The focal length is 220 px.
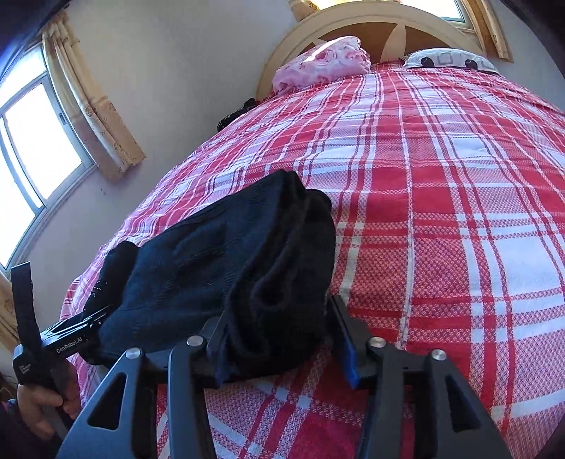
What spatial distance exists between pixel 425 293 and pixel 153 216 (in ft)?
1.459

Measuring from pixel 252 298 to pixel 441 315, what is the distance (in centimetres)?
9.2

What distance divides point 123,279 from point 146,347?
0.490 feet

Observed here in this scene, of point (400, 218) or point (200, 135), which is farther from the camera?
point (200, 135)

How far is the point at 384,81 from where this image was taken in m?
0.515

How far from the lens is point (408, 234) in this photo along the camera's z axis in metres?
0.123

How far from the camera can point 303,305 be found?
0.333 ft

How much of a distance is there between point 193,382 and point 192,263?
11.6 cm

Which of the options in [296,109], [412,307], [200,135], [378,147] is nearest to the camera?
[412,307]

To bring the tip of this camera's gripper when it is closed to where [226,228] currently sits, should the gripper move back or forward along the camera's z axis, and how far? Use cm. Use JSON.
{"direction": "forward", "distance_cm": 2.9}

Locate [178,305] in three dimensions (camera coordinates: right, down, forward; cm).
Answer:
(-7.7, 4.5, 13.9)

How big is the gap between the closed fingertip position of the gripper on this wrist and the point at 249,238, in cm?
4.6

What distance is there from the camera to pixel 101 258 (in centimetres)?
38.6

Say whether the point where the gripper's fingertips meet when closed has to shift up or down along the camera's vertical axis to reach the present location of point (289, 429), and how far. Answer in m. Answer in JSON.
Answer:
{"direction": "down", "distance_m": 0.052}

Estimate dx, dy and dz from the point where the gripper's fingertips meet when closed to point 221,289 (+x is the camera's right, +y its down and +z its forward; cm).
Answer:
(-4.1, -0.7, 0.3)

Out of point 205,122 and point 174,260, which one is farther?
point 205,122

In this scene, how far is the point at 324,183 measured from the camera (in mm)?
207

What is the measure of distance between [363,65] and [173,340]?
3.803ft

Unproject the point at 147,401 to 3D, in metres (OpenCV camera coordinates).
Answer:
(-0.048, 0.055, 0.049)

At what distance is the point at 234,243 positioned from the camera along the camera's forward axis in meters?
0.141

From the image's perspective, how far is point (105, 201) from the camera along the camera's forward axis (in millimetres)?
948

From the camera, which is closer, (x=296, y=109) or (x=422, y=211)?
(x=422, y=211)

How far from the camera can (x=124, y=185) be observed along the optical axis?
3.379 ft

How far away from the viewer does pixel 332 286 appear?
12.5cm

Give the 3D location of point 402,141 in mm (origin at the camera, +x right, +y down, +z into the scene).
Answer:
(137, -119, 208)

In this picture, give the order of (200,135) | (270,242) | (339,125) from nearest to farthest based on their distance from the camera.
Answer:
(270,242) → (339,125) → (200,135)

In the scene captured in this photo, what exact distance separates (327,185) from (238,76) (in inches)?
67.99
